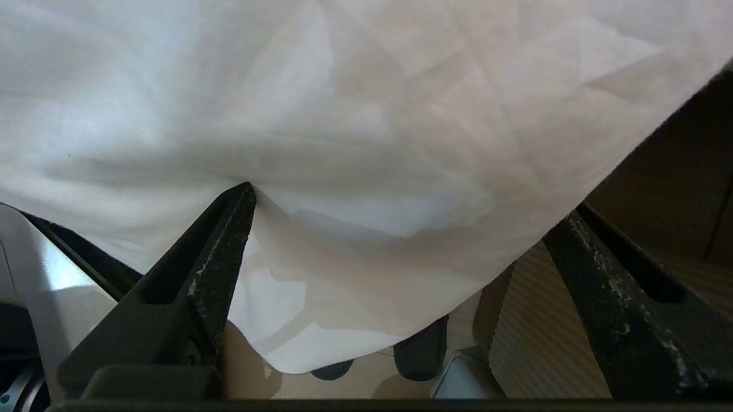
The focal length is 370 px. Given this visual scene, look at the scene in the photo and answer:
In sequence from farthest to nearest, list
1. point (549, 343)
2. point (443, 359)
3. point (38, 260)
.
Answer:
point (443, 359) → point (549, 343) → point (38, 260)

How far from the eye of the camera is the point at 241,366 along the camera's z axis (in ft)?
1.993

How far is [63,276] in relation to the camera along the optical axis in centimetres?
34.9

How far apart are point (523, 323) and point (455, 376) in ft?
0.558

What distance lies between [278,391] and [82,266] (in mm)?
386

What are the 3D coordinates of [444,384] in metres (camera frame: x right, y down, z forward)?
(0.123, 0.284, 0.589)

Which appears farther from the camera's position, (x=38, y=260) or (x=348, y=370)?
(x=348, y=370)

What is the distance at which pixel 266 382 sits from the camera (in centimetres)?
61.2

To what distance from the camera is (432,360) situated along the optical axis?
598mm

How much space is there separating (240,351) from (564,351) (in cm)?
47.8

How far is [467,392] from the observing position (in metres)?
0.535

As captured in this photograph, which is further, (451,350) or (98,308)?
(451,350)

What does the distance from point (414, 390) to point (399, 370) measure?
1.98 inches

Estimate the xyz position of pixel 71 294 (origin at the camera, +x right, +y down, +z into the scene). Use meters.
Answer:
(-0.285, 0.083, 0.352)

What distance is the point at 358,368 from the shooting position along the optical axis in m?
0.609

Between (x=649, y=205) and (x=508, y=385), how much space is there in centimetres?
37.2

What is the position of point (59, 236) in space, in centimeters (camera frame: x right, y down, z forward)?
(-29.3, 2.7, 34.7)

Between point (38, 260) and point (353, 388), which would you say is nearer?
point (38, 260)

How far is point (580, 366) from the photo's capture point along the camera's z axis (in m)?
0.360

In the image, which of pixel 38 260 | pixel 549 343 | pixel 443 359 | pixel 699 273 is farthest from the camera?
pixel 443 359

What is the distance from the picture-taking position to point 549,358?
40.3 cm

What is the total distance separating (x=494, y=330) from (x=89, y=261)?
0.513 m

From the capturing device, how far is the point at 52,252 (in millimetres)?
346
